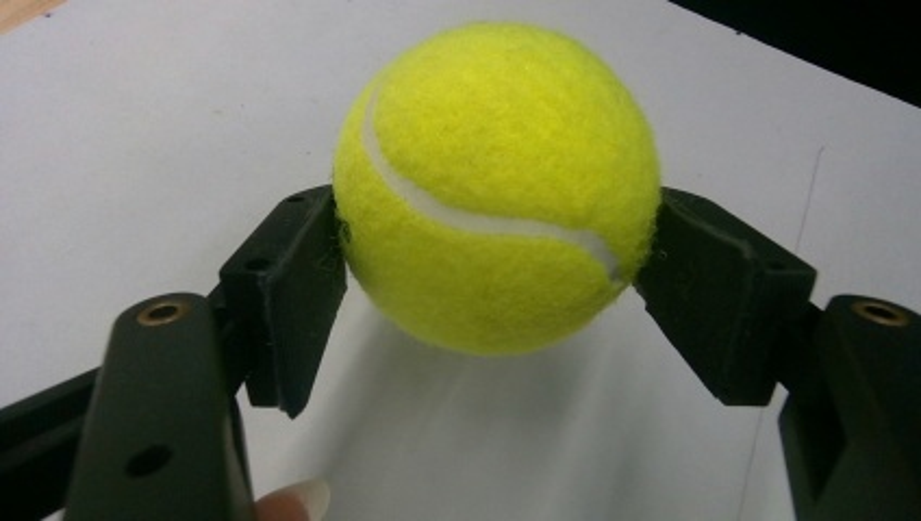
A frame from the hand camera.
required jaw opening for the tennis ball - 2.1 inches
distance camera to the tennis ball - 2.5 inches
